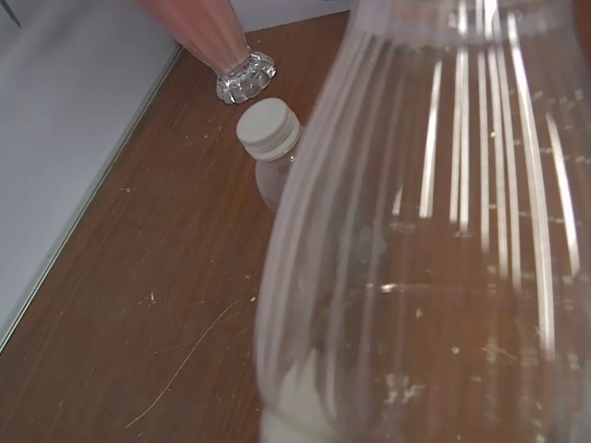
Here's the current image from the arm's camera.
pixel column 28, row 223 vs pixel column 121, row 323, which is further away
Tell me briefly.
=> The farther one is pixel column 28, row 223.
pixel column 76, row 434 vs pixel column 140, row 225, which is further away
Tell me briefly.
=> The farther one is pixel column 140, row 225.
What distance separates pixel column 65, row 19 from pixel column 29, row 269? Tell me briefly.
=> About 31.5 centimetres apart.
